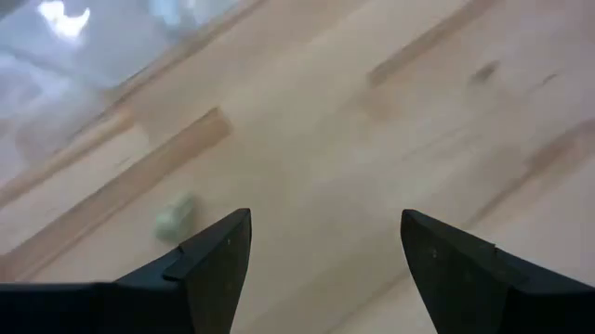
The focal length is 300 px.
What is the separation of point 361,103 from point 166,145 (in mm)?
138

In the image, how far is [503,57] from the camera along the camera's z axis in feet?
0.674

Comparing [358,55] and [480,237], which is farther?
[358,55]

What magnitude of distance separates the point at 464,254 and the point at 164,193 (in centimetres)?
18.8

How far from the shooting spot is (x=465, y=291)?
72mm

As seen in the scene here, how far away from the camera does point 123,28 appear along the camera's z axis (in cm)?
22.1

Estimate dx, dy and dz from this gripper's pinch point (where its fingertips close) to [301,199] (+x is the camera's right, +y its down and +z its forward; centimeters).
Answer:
(-0.9, 0.1, 9.0)

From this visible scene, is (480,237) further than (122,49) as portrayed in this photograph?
No

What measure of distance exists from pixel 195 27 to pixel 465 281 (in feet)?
0.756

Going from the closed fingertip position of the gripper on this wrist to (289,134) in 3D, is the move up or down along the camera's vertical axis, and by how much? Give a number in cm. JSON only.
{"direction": "up", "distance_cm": 4.3}

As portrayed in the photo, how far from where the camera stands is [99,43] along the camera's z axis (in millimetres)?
222

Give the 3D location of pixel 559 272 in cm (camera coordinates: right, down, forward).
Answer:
(16.0, 6.4, 18.4)

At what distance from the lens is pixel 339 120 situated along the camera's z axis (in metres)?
0.206

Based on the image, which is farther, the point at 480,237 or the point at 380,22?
the point at 380,22

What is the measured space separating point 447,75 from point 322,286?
165 mm

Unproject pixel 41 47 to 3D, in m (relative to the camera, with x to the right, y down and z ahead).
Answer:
(-0.195, -0.092, 0.225)

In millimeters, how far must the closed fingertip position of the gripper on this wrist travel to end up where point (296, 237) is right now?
91

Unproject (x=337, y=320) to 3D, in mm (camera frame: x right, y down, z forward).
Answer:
(23, 95, 188)

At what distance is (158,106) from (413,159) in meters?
0.181

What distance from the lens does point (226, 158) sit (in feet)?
0.677

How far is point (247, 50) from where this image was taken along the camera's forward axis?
0.217m

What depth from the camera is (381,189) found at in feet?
0.648

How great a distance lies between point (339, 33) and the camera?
21.5cm

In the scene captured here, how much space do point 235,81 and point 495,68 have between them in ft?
0.593

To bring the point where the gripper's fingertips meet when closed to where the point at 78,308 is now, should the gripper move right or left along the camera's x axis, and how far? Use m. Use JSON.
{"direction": "left", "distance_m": 0.037}
